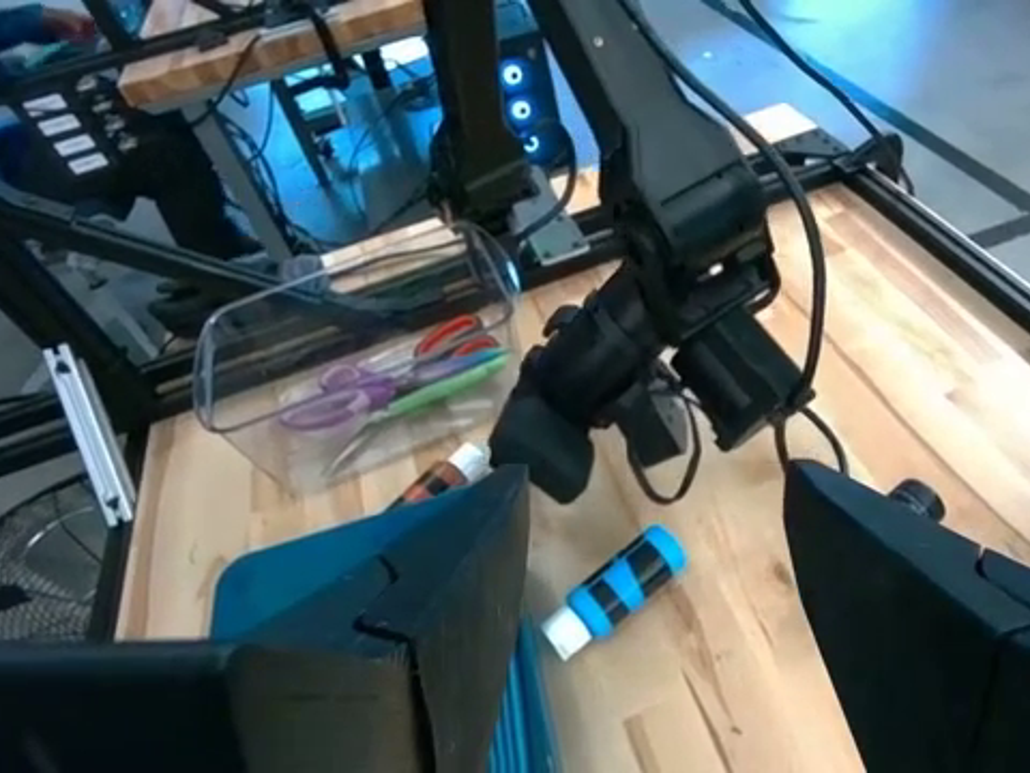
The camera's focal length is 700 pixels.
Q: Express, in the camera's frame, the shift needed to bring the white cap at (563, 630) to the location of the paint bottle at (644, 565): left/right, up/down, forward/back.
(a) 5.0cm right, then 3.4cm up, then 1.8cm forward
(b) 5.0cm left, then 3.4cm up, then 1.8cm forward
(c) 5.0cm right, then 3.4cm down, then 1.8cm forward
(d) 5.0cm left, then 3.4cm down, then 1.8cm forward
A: a
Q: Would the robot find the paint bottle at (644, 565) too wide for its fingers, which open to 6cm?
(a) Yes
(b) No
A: b
